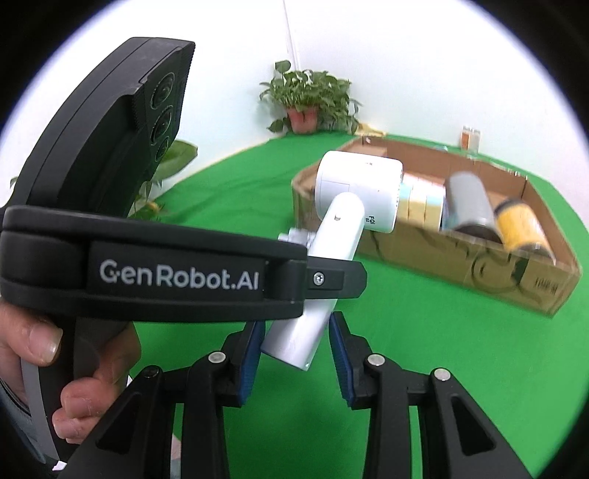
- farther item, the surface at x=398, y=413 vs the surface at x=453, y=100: The surface at x=453, y=100.
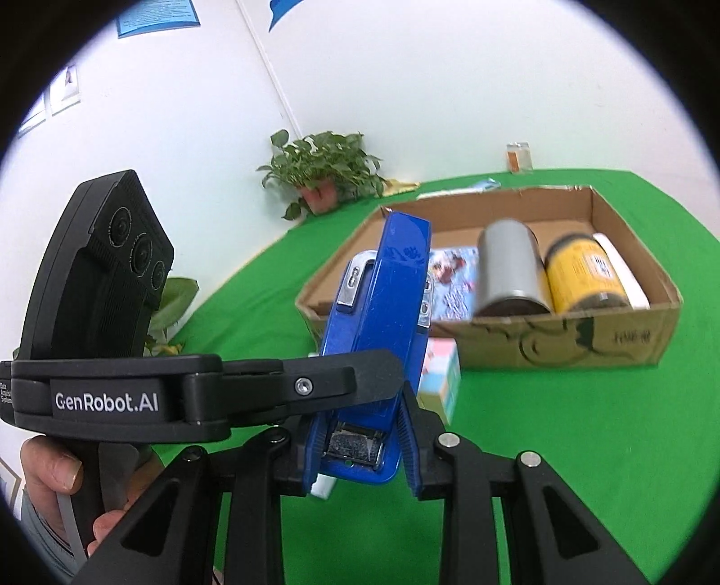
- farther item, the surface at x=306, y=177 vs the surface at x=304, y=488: The surface at x=306, y=177.
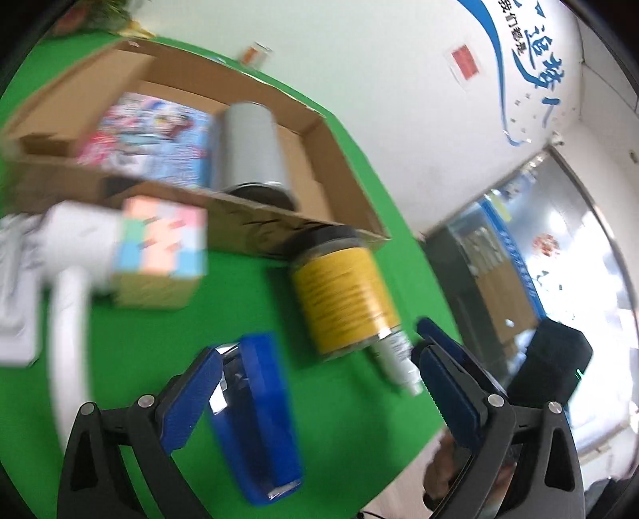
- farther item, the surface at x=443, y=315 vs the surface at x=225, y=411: The surface at x=443, y=315.
